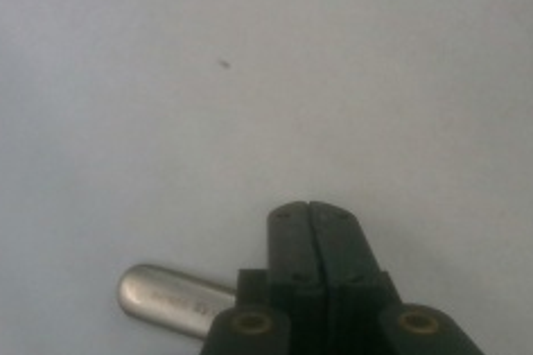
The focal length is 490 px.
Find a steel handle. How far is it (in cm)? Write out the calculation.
Position in the image: (175, 301)
Opposite edges: (165, 325), (183, 274)
Span in pixels = √((183 − 165)² + (325 − 274)²) = 54 px
Actual span ≈ 1.2 cm
Depth = focal length × actual span ÷ span in pixels = 490 × 1.2 ÷ 54 = 10.9 cm
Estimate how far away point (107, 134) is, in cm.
12.6
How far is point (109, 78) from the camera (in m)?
0.13
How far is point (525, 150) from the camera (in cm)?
11.0
